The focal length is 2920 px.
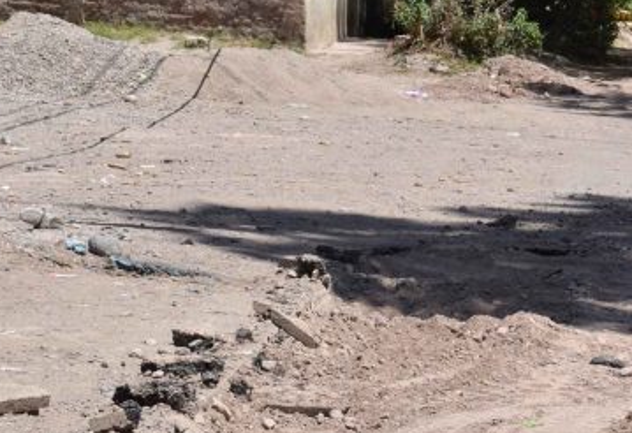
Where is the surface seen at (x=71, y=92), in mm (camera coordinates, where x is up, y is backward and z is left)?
(1052, -24803, 2073)

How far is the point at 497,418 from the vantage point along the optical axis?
10305mm

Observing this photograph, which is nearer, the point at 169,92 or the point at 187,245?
the point at 187,245

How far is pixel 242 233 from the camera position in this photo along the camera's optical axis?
1516 cm

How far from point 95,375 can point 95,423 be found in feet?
3.64

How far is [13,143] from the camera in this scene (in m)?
20.1

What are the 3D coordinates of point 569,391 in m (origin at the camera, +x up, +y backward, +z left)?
(-0.66, -10.94, -0.95)

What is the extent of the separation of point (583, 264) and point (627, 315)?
1.59 metres

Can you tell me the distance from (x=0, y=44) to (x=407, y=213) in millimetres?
9587

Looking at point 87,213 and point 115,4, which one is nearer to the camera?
point 87,213

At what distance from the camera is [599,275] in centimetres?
1427

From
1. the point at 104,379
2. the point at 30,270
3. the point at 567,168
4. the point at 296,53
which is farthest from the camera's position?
the point at 296,53

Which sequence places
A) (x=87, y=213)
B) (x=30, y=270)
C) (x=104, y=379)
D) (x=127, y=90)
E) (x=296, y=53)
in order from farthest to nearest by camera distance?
(x=296, y=53) → (x=127, y=90) → (x=87, y=213) → (x=30, y=270) → (x=104, y=379)

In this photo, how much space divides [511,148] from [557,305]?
925 centimetres

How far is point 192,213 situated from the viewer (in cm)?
1599

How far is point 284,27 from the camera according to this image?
3091 centimetres

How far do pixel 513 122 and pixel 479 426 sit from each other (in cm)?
1554

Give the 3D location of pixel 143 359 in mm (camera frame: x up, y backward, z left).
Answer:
(-517, -10522, 621)

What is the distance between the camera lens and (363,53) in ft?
106

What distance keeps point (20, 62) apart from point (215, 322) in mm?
13965

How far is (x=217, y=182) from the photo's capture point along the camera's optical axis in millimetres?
18124

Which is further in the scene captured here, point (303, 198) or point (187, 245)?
point (303, 198)

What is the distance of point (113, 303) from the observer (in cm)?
1200
